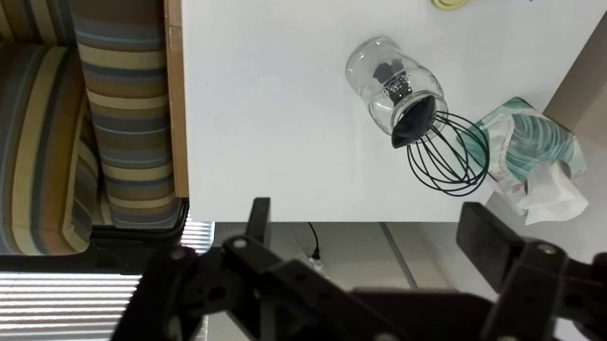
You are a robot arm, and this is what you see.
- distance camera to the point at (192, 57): 47.5 centimetres
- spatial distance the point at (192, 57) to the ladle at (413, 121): 30.8 centimetres
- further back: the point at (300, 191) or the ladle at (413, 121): the point at (300, 191)
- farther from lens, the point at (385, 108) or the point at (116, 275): the point at (116, 275)
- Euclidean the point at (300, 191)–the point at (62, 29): 54.1 centimetres
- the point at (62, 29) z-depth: 65.4 centimetres
